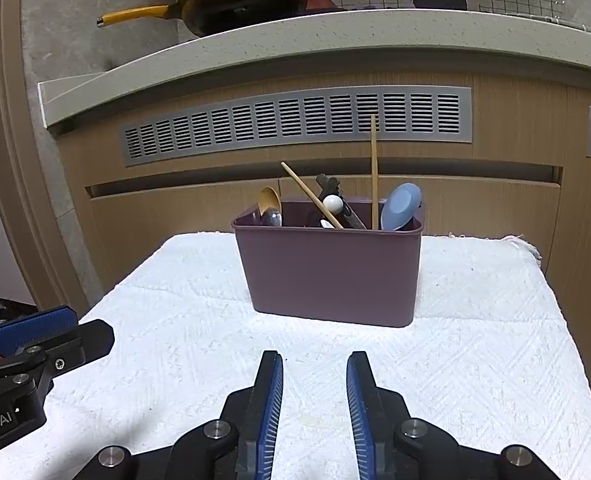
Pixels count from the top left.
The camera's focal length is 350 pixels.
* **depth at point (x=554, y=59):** 33.1 centimeters.
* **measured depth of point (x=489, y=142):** 43.2 centimeters.
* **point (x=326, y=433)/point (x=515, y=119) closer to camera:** Point (x=326, y=433).
